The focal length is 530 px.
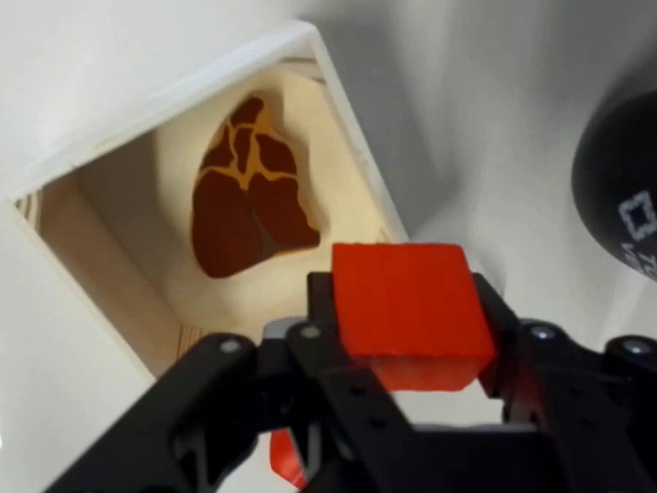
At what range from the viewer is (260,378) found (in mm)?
116

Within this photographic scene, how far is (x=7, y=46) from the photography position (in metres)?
0.22

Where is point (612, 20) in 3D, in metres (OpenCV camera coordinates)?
(0.136, -0.109, 0.266)

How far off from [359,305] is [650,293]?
279 millimetres

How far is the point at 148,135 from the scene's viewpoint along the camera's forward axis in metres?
0.25

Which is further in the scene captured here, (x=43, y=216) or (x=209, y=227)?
(x=209, y=227)

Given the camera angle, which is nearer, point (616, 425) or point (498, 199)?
point (616, 425)

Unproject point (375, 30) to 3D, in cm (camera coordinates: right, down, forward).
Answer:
(2.1, -9.9, 24.7)

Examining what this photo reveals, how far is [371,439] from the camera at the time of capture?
0.275 feet

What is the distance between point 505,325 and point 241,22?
17.4 centimetres

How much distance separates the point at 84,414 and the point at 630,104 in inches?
13.36

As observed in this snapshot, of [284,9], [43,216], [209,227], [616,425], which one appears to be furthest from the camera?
[209,227]

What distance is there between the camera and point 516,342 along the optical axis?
0.12 m

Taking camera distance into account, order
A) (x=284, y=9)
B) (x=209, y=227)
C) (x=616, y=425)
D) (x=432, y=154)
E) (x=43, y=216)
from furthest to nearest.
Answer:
(x=432, y=154) → (x=209, y=227) → (x=284, y=9) → (x=43, y=216) → (x=616, y=425)

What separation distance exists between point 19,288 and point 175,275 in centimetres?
8.1

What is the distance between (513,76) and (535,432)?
21.5 cm

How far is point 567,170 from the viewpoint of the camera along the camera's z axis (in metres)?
0.30

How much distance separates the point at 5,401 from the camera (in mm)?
297

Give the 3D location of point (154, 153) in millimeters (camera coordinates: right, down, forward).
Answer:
(-83, -44, 250)

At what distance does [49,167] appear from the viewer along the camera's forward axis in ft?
0.63

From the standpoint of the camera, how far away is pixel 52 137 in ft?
0.79

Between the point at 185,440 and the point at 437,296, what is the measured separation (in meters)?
0.08

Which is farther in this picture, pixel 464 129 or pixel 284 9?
pixel 464 129
